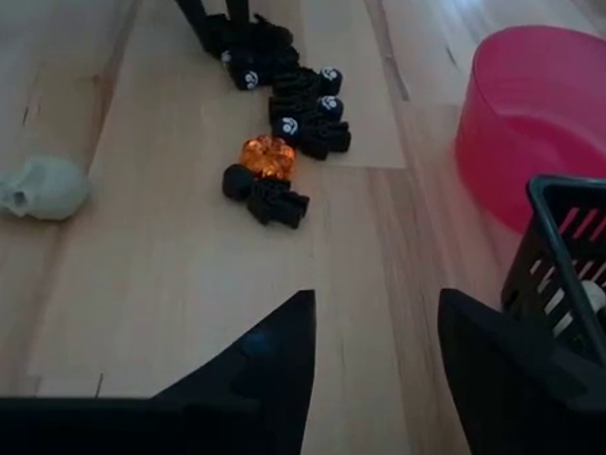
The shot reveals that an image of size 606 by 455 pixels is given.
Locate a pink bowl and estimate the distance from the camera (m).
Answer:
(599, 116), 0.222 m

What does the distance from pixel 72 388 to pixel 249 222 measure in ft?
0.262

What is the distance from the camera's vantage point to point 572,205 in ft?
0.436

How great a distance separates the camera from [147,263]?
0.518ft

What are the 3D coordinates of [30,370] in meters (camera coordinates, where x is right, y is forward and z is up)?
(-0.079, 0.132, -0.042)

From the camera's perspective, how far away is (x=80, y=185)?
0.160 metres

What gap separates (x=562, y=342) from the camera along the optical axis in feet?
0.377

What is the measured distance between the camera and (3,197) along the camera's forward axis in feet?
0.500

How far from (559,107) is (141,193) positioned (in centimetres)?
21.5

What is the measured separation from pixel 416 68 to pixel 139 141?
16.3 centimetres

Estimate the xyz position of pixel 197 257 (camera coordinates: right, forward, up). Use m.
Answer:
(-0.038, 0.162, -0.011)

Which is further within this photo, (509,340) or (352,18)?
(352,18)

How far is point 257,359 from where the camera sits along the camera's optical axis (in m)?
0.069

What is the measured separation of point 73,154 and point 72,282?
0.061 metres

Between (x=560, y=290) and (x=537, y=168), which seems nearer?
(x=560, y=290)

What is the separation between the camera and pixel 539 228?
12.4 cm

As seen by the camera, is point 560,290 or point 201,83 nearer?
point 560,290

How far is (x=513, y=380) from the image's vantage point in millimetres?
67
